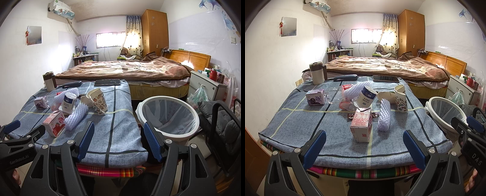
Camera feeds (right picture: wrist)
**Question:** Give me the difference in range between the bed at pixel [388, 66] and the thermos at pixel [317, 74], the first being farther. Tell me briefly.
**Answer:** That's about 67.4 cm.

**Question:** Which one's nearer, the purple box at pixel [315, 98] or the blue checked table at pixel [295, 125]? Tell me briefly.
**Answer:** Going with the blue checked table.

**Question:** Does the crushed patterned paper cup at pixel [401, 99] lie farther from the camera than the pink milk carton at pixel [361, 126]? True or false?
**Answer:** true

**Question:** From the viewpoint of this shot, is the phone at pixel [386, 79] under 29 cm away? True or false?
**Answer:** false

